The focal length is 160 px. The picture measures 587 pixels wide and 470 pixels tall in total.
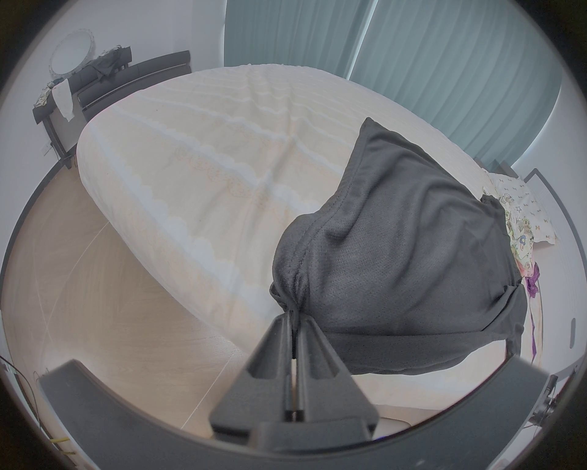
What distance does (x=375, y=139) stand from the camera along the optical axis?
0.693 feet

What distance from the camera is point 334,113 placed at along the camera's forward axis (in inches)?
10.59

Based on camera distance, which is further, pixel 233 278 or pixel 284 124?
pixel 284 124

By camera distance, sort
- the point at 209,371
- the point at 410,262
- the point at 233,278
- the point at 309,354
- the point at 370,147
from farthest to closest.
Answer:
the point at 209,371
the point at 370,147
the point at 410,262
the point at 233,278
the point at 309,354

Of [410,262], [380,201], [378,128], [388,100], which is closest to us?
[410,262]

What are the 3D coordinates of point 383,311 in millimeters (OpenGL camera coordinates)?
(66, -57, -100)

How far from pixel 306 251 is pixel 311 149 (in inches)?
5.27

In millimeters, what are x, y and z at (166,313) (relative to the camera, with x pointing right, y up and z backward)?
(-400, -247, -387)

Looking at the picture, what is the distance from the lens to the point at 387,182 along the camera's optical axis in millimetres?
161

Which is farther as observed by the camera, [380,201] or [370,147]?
[370,147]

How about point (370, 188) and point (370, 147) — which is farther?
point (370, 147)

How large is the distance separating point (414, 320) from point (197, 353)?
53.5cm

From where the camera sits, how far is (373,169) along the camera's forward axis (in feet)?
0.523

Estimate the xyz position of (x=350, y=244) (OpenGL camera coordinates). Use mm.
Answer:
(43, -8, -115)

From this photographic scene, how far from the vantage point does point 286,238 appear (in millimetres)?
106

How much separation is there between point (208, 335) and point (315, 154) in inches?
20.92

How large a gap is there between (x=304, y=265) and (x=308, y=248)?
1.2 centimetres

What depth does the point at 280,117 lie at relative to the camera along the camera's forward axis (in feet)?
0.678

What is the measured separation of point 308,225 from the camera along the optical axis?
0.114 m

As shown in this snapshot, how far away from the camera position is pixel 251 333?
0.090 metres

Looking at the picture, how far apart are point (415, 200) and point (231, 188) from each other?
19.2cm

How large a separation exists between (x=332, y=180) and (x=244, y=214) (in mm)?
94

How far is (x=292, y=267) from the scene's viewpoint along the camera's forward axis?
0.100 meters
